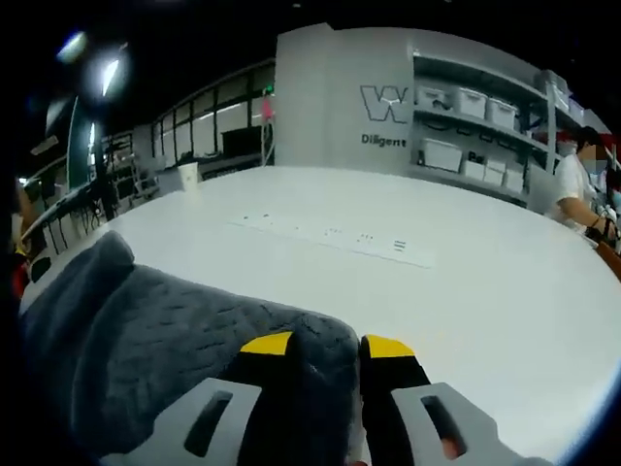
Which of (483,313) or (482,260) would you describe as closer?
(483,313)

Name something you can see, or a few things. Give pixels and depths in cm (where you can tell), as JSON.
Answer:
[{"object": "white table", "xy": [467, 291], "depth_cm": 15.7}, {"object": "grey towel", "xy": [166, 340]}]

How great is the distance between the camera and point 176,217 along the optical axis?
32.9 cm

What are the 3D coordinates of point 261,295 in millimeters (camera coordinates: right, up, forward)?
(-49, -44, 159)

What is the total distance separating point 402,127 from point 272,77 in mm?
2299

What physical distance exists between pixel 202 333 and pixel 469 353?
0.185 meters

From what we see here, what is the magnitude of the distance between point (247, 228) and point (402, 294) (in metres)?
0.218

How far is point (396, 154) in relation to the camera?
214.0 cm

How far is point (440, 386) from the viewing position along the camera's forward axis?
61 mm

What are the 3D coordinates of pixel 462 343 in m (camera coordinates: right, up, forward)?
(0.101, -0.073, 0.109)

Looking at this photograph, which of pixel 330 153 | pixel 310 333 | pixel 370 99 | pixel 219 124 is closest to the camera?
pixel 310 333

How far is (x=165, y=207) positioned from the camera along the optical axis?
401mm

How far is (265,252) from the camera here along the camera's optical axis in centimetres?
22.0

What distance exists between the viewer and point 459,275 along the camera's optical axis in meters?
0.180

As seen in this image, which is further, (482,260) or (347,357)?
(482,260)

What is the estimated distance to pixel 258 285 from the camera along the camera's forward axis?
17.0 cm

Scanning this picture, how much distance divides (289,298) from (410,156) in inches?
94.16

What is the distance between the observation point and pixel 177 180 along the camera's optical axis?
6.216 ft
